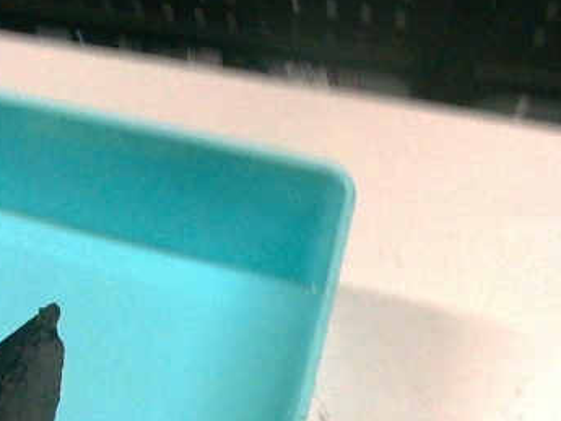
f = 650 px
Let me know the depth of the blue box seen at column 156, row 356. In cm, please. Round it. Format: JSON -> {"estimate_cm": 32}
How much more distant from the viewpoint is the spot at pixel column 438, row 218 than the spot at pixel column 155, row 395? In cm, please. Round it. Format: JSON -> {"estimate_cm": 5}
How far does the spot at pixel column 418, row 230 lie from the point of view of this shot? In cm, please. Round it. Format: JSON -> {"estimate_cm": 36}
Quick one: depth of the spot at pixel column 280, row 363? In cm, please. Round it. Format: JSON -> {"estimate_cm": 31}
What's the camera's distance to the spot at pixel column 189, row 363? In cm, please. Round it. Format: JSON -> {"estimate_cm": 31}
What's the as-the-crow-flies distance from the spot at pixel column 418, row 230 to the spot at pixel column 189, row 363? In cm, please. Round it. Format: JSON -> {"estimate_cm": 14}
What's the straight distance from the spot at pixel column 155, row 395 over to the blue box seen at column 156, row 356? In cm, please. Round it. Format: JSON -> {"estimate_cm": 2}
Which of the spot at pixel column 431, row 213 or the spot at pixel column 464, row 4 is the shorter distance from the camera? Format: JSON -> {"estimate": "spot at pixel column 431, row 213"}
